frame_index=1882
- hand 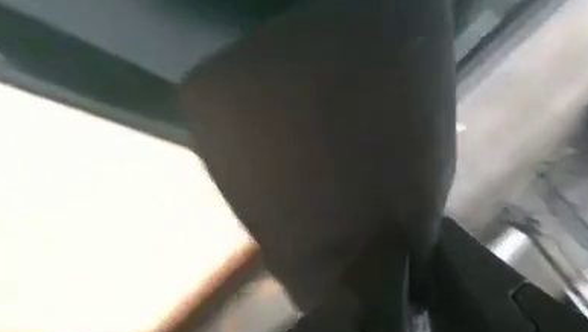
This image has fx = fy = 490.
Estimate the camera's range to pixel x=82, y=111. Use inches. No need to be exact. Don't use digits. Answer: nine inches
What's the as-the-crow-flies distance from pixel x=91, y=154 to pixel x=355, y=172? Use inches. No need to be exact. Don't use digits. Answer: seven inches
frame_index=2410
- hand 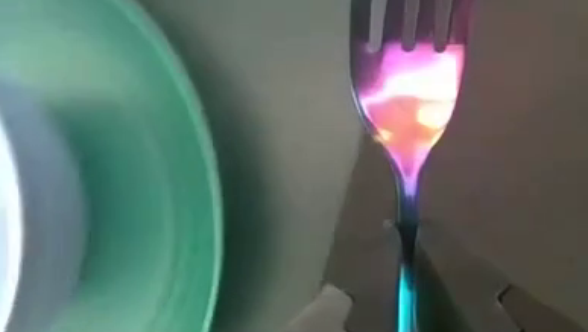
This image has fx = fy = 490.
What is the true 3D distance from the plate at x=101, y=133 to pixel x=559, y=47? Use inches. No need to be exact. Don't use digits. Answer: eight inches
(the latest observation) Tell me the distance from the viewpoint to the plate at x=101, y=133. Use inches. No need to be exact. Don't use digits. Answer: ten inches
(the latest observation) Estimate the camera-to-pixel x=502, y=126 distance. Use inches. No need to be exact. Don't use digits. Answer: eight inches
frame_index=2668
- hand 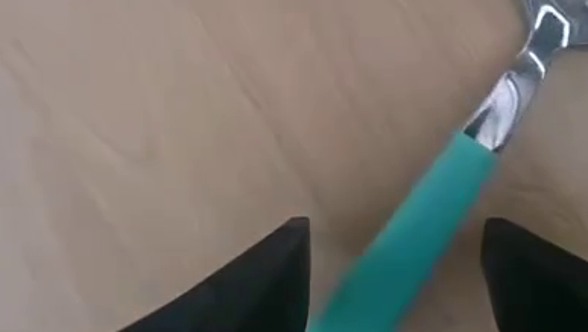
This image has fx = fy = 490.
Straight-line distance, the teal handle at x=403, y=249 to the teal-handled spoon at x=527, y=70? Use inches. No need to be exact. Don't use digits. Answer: two inches
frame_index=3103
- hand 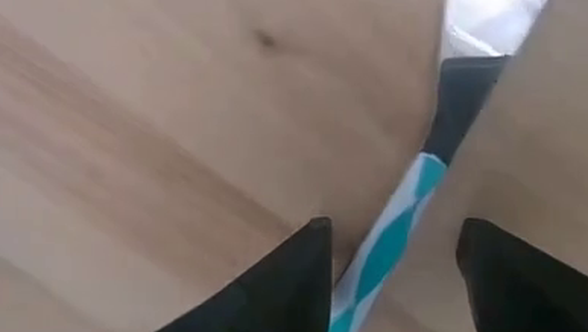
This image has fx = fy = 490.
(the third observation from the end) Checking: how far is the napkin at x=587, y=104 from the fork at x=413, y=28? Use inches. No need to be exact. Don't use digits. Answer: five inches
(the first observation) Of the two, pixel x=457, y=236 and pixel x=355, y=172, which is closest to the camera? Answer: pixel x=457, y=236
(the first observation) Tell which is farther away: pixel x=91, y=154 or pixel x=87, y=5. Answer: pixel x=91, y=154
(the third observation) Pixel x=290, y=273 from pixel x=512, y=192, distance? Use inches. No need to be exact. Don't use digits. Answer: two inches
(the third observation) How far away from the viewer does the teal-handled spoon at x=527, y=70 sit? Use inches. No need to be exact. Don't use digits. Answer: four inches
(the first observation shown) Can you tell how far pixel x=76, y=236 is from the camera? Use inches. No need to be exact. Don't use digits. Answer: twelve inches
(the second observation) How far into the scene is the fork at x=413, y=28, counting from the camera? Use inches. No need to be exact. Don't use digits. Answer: four inches
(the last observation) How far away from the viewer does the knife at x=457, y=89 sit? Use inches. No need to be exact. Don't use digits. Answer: four inches
